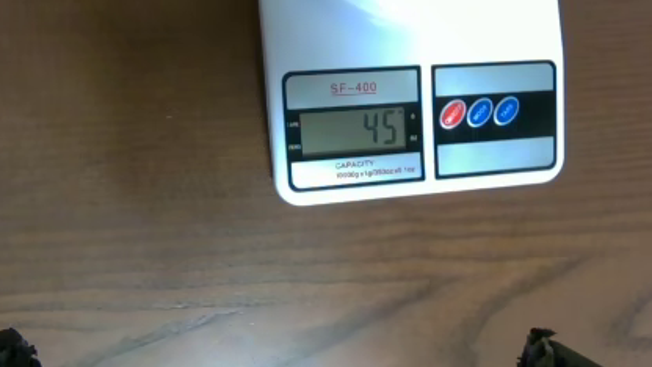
**Question:** I'd like to know the width of the display at (347,130).
**Answer:** 2 centimeters.

**Question:** Please estimate the real-world length of the display at (347,130), taking its longest visible dimension.
**Answer:** 5 centimeters.

**Question:** Report the point-to-point distance between the white scale at (416,60) and the display at (347,130).
**Answer:** 5 centimeters.

